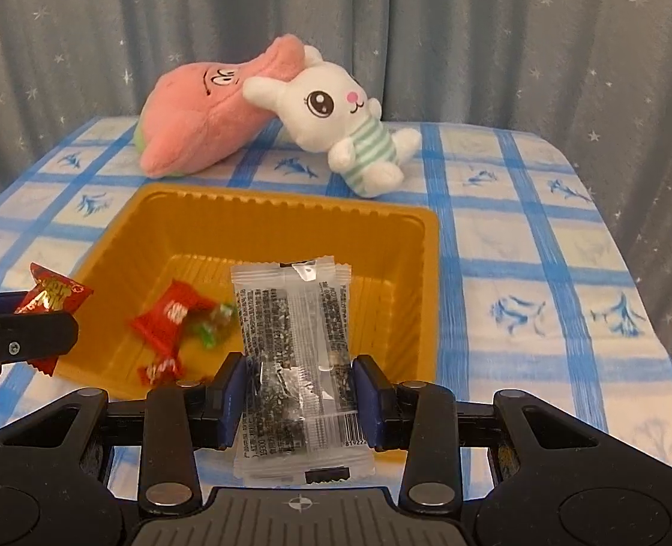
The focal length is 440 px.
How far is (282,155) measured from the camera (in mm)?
571

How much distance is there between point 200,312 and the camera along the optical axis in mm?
350

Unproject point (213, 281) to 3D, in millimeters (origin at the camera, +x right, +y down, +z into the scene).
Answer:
(-110, 8, 393)

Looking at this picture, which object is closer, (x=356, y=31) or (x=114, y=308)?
(x=114, y=308)

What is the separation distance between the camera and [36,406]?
0.951ft

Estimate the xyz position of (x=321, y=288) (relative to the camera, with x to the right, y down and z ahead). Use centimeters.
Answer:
(-0.5, 0.5, 15.2)

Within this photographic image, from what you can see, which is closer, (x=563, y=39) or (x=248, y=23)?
(x=563, y=39)

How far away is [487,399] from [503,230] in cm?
20.9

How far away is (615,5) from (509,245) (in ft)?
1.558

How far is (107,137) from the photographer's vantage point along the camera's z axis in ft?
2.065

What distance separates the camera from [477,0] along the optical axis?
53.0cm

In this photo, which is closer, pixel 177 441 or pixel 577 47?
pixel 177 441

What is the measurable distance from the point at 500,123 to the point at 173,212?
556 mm

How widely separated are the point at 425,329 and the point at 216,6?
635 mm

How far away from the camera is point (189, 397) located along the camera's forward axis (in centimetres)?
9.1

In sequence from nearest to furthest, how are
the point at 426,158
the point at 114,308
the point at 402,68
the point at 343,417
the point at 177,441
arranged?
1. the point at 177,441
2. the point at 343,417
3. the point at 114,308
4. the point at 426,158
5. the point at 402,68

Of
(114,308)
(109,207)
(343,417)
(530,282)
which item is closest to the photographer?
(343,417)

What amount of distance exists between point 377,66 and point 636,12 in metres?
0.445

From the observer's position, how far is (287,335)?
0.143 meters

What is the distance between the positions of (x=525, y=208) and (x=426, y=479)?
482mm

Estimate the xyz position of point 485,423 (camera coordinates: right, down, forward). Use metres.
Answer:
(0.032, 0.031, 0.087)

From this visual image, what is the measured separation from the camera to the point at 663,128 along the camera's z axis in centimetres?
62.6

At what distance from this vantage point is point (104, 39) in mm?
629
